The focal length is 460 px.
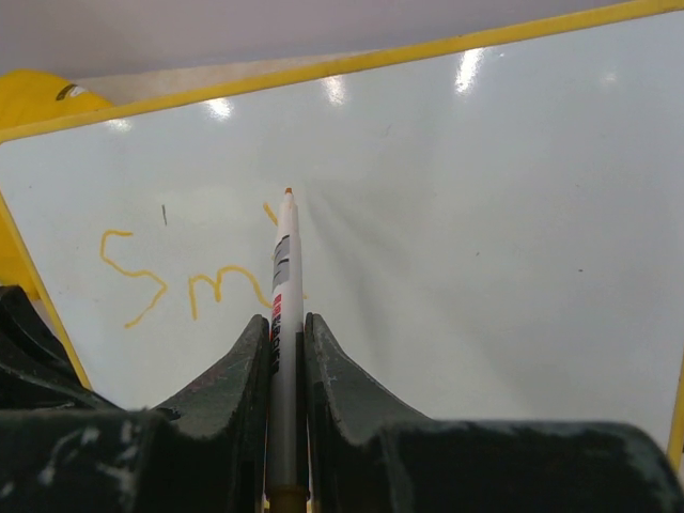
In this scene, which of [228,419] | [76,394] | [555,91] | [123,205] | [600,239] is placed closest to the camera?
[228,419]

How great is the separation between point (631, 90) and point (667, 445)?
0.181m

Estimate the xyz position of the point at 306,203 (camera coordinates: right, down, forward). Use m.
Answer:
(-0.017, -0.025, 0.221)

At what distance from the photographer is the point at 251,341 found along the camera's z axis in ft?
0.372

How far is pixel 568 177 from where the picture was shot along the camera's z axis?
0.654ft

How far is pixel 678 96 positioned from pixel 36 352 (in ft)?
1.240

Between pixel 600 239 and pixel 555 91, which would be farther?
pixel 600 239

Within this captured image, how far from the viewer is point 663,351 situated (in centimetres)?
22.6

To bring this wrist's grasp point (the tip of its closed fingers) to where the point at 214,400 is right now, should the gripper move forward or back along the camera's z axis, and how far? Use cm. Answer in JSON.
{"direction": "back", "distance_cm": 7.0}

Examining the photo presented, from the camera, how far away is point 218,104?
0.206 m

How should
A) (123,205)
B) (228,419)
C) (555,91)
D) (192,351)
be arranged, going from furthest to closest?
(192,351) → (123,205) → (555,91) → (228,419)

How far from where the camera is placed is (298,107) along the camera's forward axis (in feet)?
0.664

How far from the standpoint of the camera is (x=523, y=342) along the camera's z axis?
235 millimetres

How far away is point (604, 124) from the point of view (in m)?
0.190

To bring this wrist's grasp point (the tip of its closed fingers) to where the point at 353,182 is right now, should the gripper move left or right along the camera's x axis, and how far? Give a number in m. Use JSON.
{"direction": "right", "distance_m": 0.021}

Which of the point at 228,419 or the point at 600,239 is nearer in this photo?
the point at 228,419

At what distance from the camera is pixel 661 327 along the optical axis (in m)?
0.221

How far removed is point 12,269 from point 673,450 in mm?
586

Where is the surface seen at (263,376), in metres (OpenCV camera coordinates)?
(-0.017, 0.026, 0.097)

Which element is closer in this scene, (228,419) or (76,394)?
(228,419)

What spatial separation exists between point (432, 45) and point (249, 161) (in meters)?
0.093

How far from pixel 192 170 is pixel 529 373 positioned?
197 mm

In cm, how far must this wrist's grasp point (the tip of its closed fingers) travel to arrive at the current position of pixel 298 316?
1.0

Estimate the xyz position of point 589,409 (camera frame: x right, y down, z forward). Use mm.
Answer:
(126, 79, 246)

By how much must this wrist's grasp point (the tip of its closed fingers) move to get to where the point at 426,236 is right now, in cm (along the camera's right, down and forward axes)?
(5.6, -3.1, 7.1)

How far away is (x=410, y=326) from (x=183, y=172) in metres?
0.138

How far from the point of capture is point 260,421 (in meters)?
0.087
